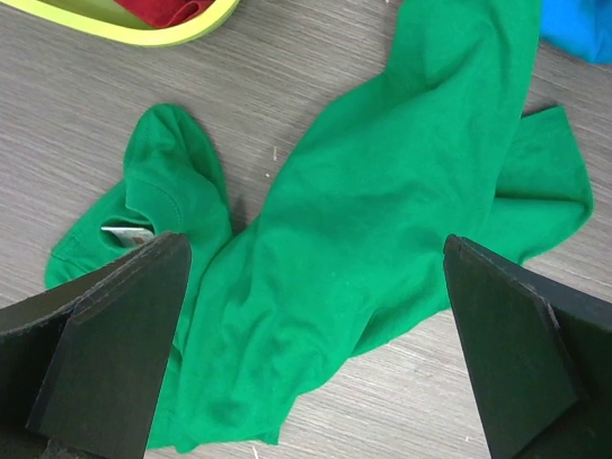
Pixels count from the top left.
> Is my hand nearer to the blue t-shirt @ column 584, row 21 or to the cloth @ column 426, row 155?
The cloth
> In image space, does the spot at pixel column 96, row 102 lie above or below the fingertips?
Above
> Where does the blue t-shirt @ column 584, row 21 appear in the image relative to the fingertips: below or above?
Above
